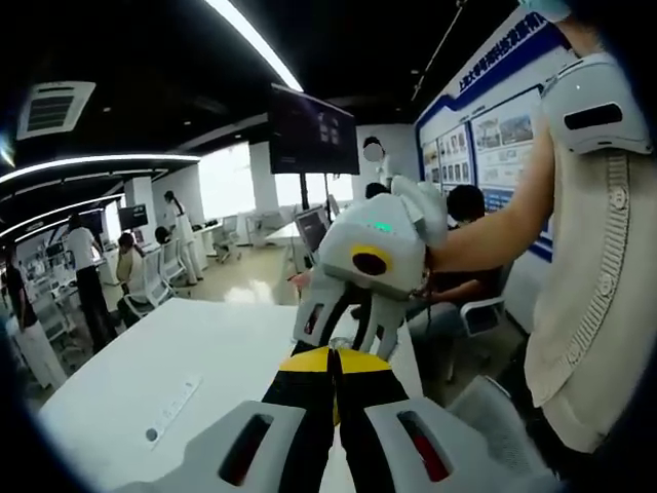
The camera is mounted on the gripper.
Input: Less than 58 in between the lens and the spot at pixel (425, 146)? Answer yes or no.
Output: no
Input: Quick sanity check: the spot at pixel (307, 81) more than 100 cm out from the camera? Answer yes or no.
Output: yes
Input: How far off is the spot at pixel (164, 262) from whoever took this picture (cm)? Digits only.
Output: 228.5
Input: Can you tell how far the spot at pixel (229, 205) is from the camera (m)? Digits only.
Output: 4.927
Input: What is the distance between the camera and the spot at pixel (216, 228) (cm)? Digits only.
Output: 438.6
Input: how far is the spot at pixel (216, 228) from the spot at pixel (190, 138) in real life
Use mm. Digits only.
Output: 2186
